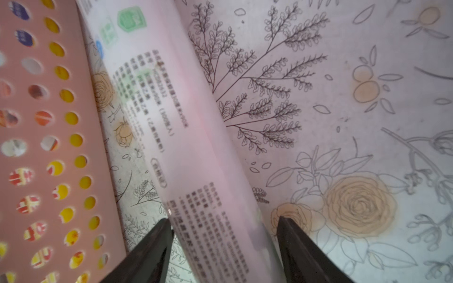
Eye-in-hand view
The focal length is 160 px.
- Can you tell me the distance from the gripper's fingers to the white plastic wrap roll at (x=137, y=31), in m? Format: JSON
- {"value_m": 0.110}
